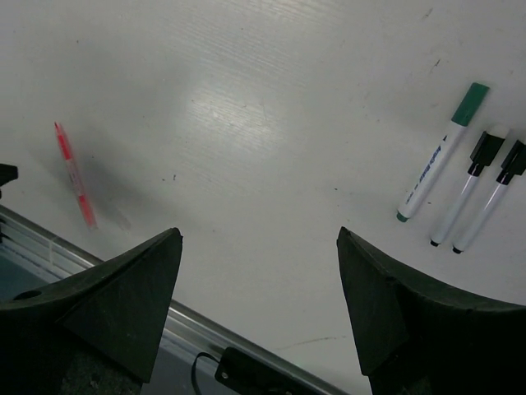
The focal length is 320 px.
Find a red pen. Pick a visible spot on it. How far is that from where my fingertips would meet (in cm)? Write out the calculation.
Where the fingertips would meet: pixel (257, 236), depth ~ 14.9 cm
Red pen: pixel (64, 146), depth ~ 39.3 cm
Ahead = object depth - fingertip depth = 39.3 - 14.9 = 24.4 cm
Right of the fingertips ~ -24.6 cm
Down from the fingertips ~ -7.9 cm
Total distance = sqrt(ahead**2 + right**2 + down**2) = sqrt(24.4**2 + (-24.6)**2 + (-7.9)**2) = 35.5 cm
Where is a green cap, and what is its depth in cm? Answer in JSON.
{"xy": [475, 95], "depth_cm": 23.5}
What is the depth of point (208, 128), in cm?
32.3
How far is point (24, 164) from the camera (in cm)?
43.6
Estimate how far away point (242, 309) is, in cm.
40.7
